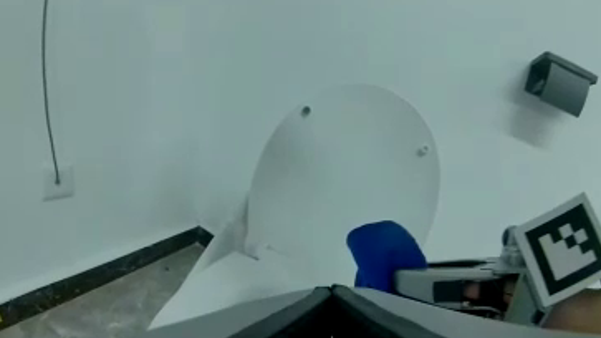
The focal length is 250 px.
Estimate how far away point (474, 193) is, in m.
0.710
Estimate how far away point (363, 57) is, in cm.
76.0
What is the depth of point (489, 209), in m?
0.700
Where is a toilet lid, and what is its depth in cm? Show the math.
Pixel: (350, 159)
Opposite edges: (263, 150), (432, 218)
Apparent size = √((432 - 263)² + (218 - 150)²) = 182 px
Real size ≈ 36.6 cm
Distance from the camera = focal length × real size / apparent size = 250 × 36.6 / 182 = 50.3 cm
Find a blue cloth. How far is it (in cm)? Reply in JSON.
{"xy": [383, 247], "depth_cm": 25.8}
